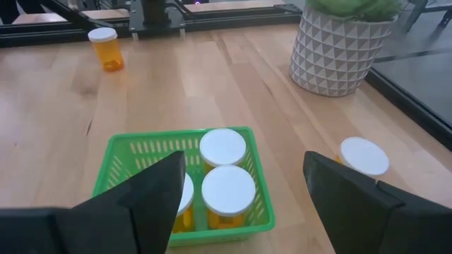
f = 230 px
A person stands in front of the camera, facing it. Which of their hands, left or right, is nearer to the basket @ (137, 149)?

right

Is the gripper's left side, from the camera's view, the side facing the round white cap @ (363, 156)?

no

